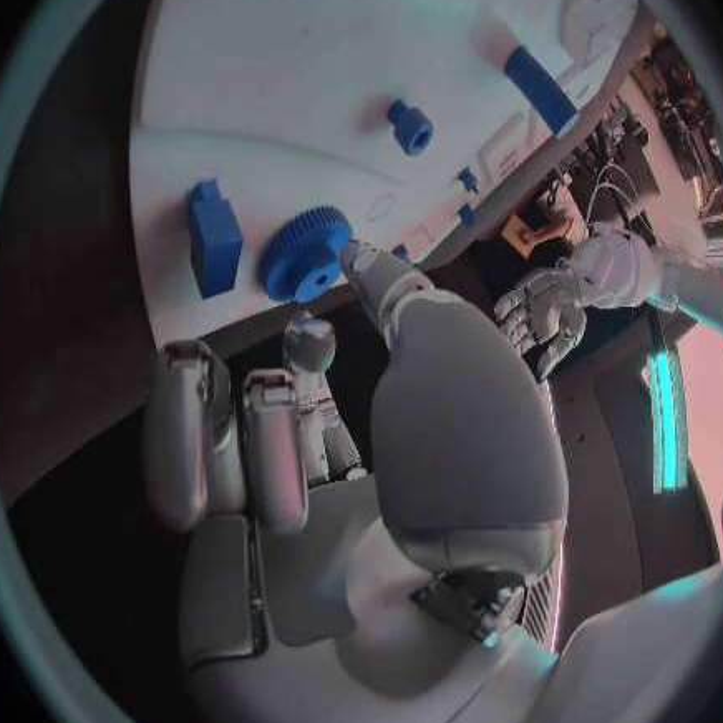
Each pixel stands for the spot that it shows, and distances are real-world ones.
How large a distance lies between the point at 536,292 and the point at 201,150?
0.390 metres

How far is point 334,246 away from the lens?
0.414 feet

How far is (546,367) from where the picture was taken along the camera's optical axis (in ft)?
0.782

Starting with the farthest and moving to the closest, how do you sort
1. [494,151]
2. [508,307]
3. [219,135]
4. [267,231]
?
[508,307]
[494,151]
[267,231]
[219,135]

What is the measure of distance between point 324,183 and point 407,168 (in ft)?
0.202

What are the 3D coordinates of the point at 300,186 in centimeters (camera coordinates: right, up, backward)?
(-2.8, 6.4, -8.9)

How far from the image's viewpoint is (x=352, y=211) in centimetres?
13.3

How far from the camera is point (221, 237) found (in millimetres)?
55

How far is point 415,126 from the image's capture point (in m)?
0.059

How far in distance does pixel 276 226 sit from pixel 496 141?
0.653 feet

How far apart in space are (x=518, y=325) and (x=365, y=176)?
0.296m

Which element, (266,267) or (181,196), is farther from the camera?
(266,267)

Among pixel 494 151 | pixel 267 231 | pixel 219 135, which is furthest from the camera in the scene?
pixel 494 151

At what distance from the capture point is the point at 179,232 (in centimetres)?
6.5

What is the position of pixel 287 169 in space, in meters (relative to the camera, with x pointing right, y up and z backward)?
(-0.031, 0.062, -0.076)

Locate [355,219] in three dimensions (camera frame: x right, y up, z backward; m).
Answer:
(-0.004, 0.080, -0.145)

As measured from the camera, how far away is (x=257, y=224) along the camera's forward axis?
0.302 feet

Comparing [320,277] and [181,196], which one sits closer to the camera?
[181,196]

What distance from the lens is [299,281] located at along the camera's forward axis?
12.0 cm

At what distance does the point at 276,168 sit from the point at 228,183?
0.064ft

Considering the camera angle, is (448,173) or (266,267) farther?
(448,173)

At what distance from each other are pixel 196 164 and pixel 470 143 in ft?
0.601

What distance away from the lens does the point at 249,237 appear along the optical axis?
96 mm
